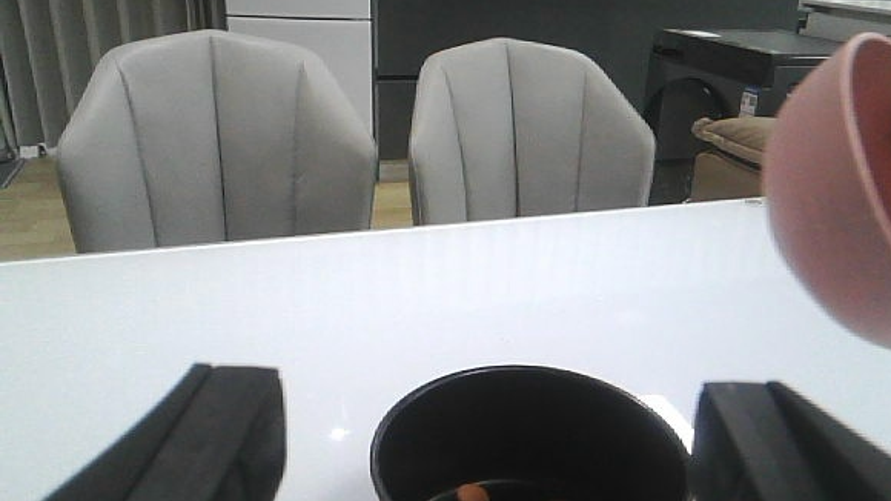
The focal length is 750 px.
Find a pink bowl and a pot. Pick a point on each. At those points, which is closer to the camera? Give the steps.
Pink bowl: pixel (879, 238), depth ~ 24.9 cm
Pot: pixel (533, 434), depth ~ 47.9 cm
Depths: 24.9 < 47.9
Closer to the camera: pink bowl
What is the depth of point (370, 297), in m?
0.75
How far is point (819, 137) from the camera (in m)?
0.27
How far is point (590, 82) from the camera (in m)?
1.42
